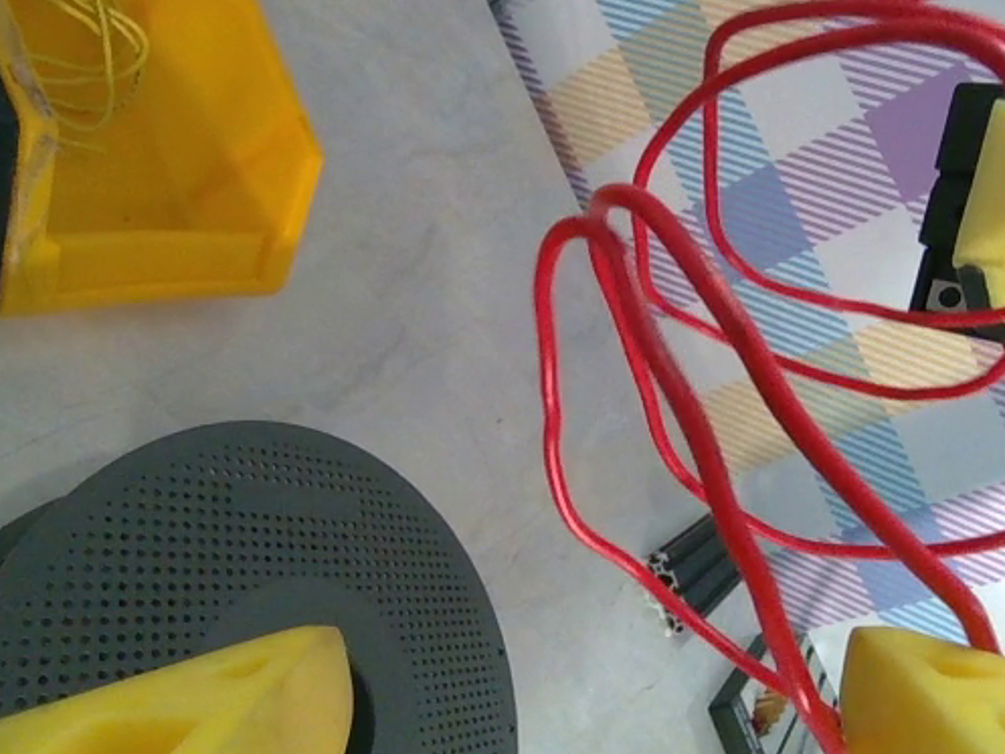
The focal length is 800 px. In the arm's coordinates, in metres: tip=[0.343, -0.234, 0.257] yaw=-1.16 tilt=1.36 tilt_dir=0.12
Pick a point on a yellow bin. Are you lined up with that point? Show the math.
Yellow bin: at (158, 148)
Spot straight below the gripper: left of the picture
Error right in the picture: about -0.040 m, after correcting for the viewing angle (in raw pixels, the point is right of the landing spot)
Error up in the picture: about 0.279 m
Picture right, in the arm's axes = (cos(yaw), sin(yaw)) = (cos(-1.16), sin(-1.16)) = (0.399, -0.917)
Picture up, in the arm's axes = (-sin(yaw), cos(yaw)) = (0.917, 0.399)
Move = error right * picture right + error up * picture up = -0.040 * (0.399, -0.917) + 0.279 * (0.917, 0.399) = (0.240, 0.148) m
Goal = tip + move = (0.343, -0.234) + (0.240, 0.148) = (0.583, -0.086) m
Distance to move = sqrt(0.240^2 + 0.148^2) = 0.282 m
Lined up (within 0.02 m)? 0.282 >= 0.02, so no
